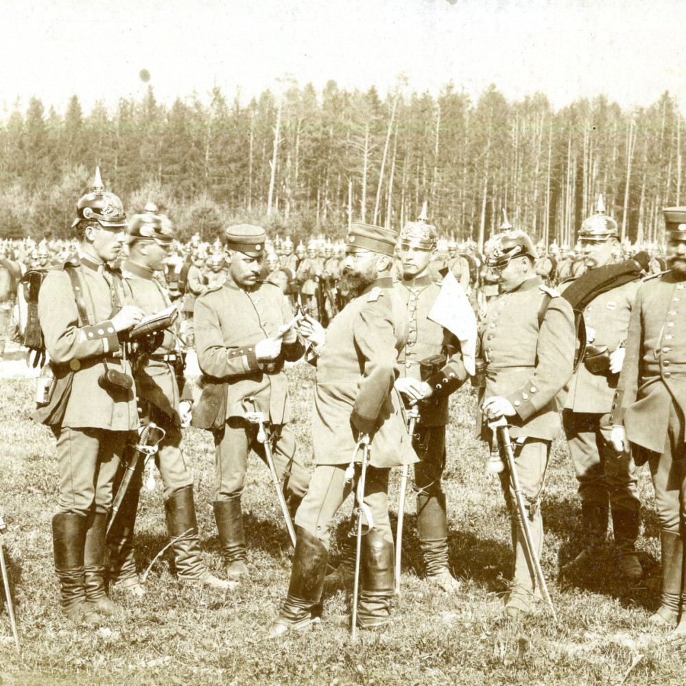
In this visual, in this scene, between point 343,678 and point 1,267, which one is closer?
point 343,678

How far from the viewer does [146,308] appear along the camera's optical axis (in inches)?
248

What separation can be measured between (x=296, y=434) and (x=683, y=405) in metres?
6.17

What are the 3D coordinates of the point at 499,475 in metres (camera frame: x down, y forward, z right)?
(0.93, 6.30, 1.10)

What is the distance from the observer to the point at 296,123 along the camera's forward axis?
69.6 meters

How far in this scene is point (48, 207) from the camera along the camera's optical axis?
205 feet

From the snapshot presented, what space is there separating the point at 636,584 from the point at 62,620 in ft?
13.0

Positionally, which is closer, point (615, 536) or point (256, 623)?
point (256, 623)

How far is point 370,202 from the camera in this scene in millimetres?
68062

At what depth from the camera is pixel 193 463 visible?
9.59 meters

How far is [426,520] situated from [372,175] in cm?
6163

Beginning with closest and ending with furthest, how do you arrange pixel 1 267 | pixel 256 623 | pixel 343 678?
1. pixel 343 678
2. pixel 256 623
3. pixel 1 267

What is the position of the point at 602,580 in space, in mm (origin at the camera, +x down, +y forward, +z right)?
(1735, 6520, 1901)

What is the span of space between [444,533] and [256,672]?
7.51 feet

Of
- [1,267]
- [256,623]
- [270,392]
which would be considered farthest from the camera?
[1,267]

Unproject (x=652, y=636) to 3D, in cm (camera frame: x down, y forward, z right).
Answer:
(177, 536, 186)

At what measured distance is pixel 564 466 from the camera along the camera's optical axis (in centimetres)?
976

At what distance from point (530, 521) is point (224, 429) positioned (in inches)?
89.8

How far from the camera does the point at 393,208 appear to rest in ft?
222

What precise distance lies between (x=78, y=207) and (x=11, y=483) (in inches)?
163

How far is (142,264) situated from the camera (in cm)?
659

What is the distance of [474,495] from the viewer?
28.0 feet
